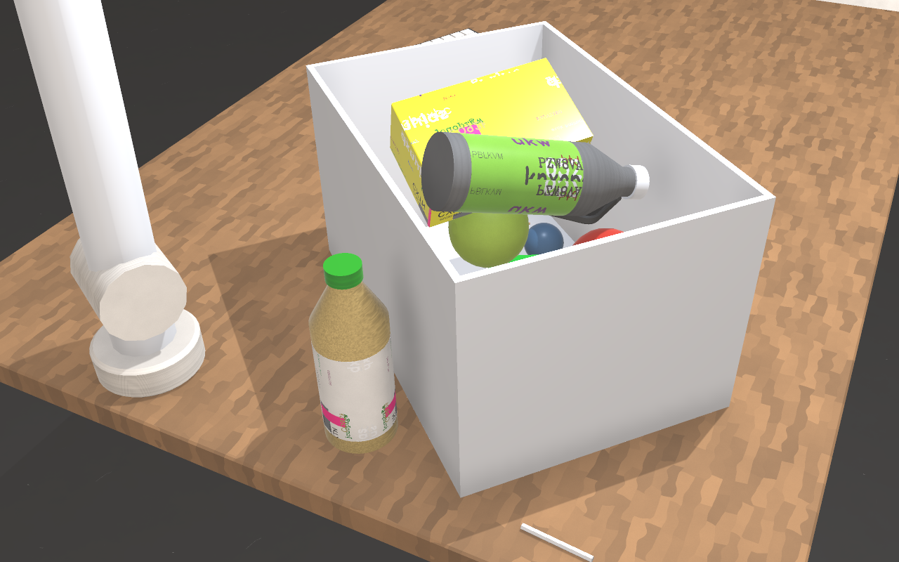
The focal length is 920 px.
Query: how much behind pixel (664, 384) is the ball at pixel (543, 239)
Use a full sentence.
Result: In this image, the ball at pixel (543, 239) is behind pixel (664, 384) by roughly 8 in.
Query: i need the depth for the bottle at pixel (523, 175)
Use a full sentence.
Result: Looking through the camera, the bottle at pixel (523, 175) is about 29 in away.
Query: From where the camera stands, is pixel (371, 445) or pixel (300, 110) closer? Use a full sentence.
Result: Of pixel (371, 445) and pixel (300, 110), nearest the camera position is pixel (371, 445).
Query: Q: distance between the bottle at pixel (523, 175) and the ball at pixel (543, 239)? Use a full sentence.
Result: The estimated distance from the ball at pixel (543, 239) to the bottle at pixel (523, 175) is 10 in.
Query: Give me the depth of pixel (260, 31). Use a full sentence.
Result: Along the camera's viewing axis, pixel (260, 31) is 151 in out.
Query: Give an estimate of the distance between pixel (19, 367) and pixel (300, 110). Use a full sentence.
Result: The 3D distance between pixel (19, 367) and pixel (300, 110) comes to 22 in.
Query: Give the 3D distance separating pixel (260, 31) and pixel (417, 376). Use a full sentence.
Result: The distance from pixel (260, 31) to pixel (417, 376) is 132 in.
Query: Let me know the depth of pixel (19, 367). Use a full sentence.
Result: Pixel (19, 367) has a depth from the camera of 35 in.
